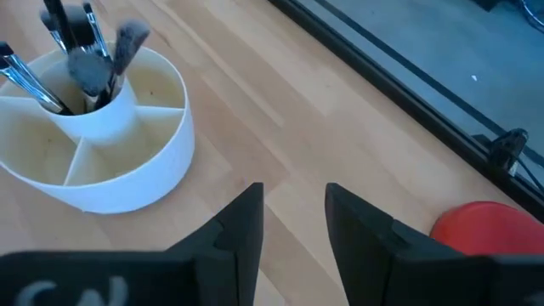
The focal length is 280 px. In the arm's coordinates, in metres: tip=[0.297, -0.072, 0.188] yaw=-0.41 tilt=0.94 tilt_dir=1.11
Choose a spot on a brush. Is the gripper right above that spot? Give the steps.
Brush: at (18, 72)
Where the gripper would land: (267, 280)
Gap right in the picture ≈ -0.177 m
Gap up in the picture ≈ 0.100 m
Picture right, in the arm's axes = (cos(yaw), sin(yaw)) = (cos(-0.41), sin(-0.41)) = (0.917, -0.399)
Picture up, in the arm's axes = (-sin(yaw), cos(yaw)) = (0.399, 0.917)
Move = gap right × picture right + gap up × picture up = -0.177 × (0.917, -0.399) + 0.100 × (0.399, 0.917) = (-0.122, 0.162) m
New position = tip + move = (0.297, -0.072) + (-0.122, 0.162) = (0.175, 0.090) m
Length of the move = √((-0.122)² + 0.162²) = 0.203 m
Lined up (within 0.02 m)? 0.203 ≥ 0.02, so no
